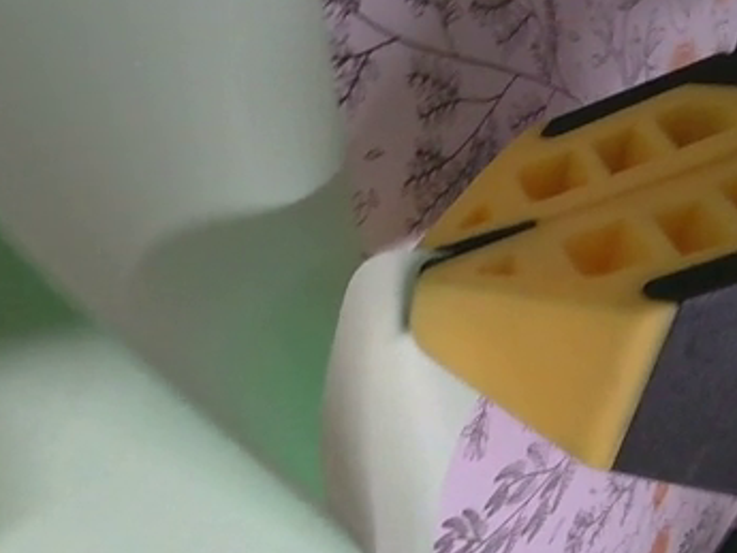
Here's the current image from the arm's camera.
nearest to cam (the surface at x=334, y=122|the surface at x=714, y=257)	the surface at x=714, y=257
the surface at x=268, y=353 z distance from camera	139 mm
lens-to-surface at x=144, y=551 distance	123 mm
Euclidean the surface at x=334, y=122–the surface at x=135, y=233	45 mm
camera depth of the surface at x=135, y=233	113 mm
